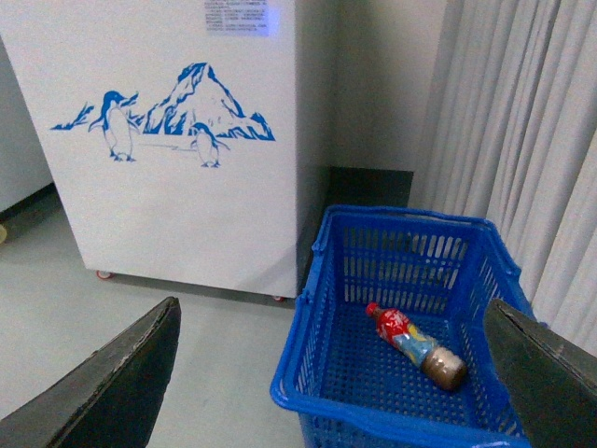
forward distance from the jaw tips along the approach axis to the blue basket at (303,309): 0.31 m.
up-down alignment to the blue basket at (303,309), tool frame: Down by 0.29 m.
